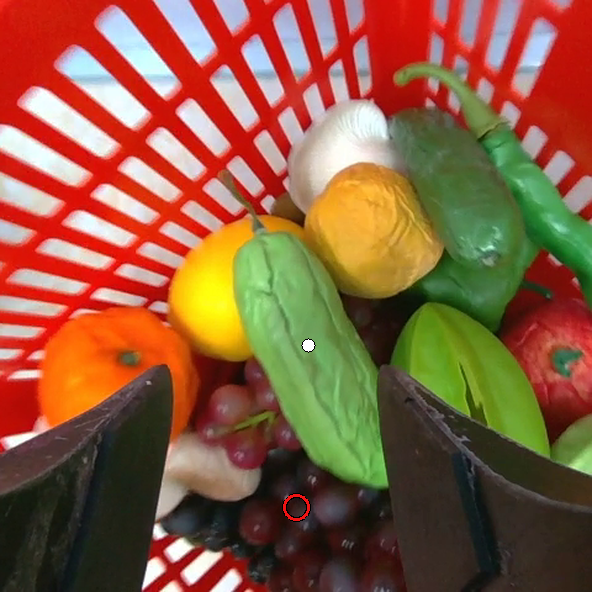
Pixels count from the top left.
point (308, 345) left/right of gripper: Right.
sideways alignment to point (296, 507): Right 8 mm.
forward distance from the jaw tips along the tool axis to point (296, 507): 7 mm.
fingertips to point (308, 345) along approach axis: 40 mm.
